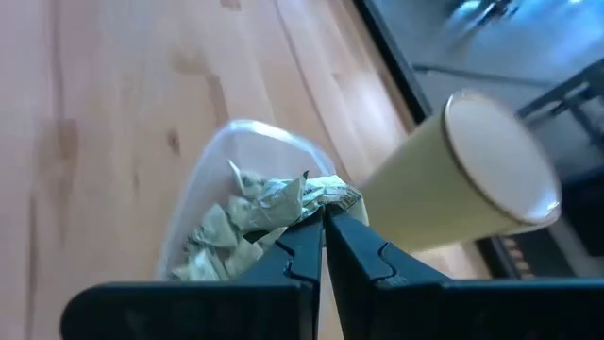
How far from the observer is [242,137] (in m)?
0.218

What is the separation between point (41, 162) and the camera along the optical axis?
0.620 ft

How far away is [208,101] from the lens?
0.860 ft

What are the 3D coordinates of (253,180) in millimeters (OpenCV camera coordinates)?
(-35, 10, 231)

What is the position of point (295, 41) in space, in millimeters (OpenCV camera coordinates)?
(-5, -145, 352)

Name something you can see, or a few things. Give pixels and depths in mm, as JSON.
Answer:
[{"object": "bin", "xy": [244, 142], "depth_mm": 225}]

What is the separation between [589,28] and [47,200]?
14.940 feet

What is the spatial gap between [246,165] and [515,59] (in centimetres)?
363.4

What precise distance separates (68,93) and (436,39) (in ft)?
9.067

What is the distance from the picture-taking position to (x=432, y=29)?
8.283ft

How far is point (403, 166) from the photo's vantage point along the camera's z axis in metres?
0.218

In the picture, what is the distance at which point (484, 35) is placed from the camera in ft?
9.663

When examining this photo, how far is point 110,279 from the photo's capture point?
0.177 metres

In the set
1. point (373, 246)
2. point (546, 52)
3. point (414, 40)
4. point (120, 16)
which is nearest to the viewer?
point (373, 246)

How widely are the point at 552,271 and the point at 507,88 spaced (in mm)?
1595

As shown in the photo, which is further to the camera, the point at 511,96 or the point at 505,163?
the point at 511,96

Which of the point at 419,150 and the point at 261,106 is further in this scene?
the point at 261,106

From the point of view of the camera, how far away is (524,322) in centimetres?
3.7
